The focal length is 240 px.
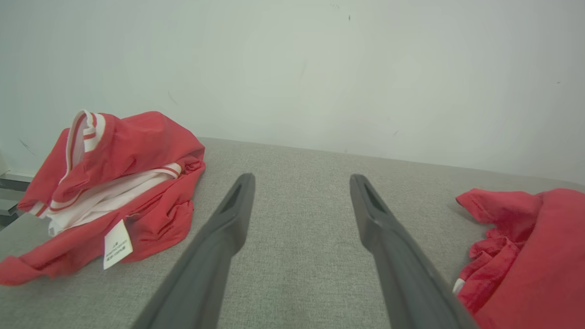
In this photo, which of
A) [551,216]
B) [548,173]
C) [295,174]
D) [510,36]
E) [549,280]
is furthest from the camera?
[548,173]

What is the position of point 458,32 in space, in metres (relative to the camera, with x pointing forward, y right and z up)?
(0.524, 0.370, 0.295)

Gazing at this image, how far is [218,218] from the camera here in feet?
0.265

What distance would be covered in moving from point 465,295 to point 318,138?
488 mm

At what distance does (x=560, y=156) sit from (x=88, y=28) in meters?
1.284

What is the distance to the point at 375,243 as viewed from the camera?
7.9 centimetres

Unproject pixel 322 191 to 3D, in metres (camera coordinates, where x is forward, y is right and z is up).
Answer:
(0.321, 0.041, -0.037)

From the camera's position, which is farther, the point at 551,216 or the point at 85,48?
the point at 85,48

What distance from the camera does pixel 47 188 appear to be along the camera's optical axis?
0.233m

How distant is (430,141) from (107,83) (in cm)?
84.3

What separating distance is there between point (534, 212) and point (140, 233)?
0.401 m

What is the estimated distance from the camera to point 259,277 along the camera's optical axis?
8.06 inches

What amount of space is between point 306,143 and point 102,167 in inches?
19.28

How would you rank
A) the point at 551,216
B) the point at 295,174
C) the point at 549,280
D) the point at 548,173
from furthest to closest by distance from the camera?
the point at 548,173, the point at 295,174, the point at 551,216, the point at 549,280

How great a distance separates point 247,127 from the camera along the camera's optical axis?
0.627 m

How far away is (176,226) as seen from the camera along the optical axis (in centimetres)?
22.9

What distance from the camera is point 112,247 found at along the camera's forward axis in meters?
0.188

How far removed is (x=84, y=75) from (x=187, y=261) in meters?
0.739

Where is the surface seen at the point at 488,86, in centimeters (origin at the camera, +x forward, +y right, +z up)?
(57.3, 48.4, 19.3)

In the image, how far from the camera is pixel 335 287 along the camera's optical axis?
203 mm

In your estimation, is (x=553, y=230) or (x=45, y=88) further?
(x=45, y=88)

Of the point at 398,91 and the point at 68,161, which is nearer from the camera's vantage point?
the point at 68,161

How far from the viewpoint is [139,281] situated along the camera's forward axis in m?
0.193
